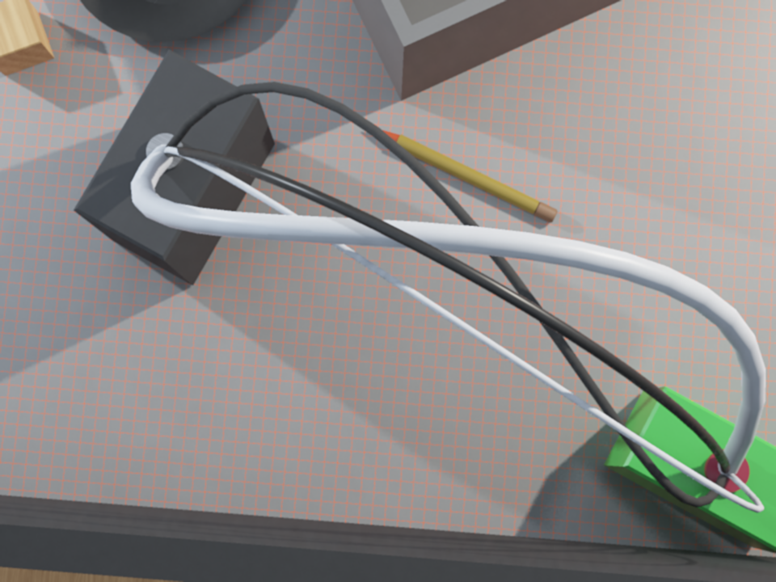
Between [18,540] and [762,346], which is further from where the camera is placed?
[762,346]

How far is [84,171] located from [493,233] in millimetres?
382

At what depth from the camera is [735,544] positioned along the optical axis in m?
0.848

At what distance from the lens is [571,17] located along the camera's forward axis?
0.876m

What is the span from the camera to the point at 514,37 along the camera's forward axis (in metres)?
0.860

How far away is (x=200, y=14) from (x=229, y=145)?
16.1 cm

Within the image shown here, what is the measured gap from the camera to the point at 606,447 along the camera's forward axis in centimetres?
85.6

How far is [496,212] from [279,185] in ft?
0.978

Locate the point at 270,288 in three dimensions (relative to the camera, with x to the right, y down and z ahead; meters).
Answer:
(-0.080, -0.002, 0.868)

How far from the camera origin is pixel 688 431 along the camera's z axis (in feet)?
2.572

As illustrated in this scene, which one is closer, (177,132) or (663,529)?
(177,132)

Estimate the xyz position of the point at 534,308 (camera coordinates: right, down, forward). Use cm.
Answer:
(6.6, 0.8, 57.2)

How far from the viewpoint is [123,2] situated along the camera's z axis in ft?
2.896

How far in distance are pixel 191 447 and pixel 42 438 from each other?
10.0 cm

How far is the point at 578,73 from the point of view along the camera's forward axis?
0.888 m

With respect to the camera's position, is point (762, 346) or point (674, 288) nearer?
point (674, 288)

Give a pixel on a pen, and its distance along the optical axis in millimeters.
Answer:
(475, 178), 868 millimeters

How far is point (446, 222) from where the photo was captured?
2.869ft
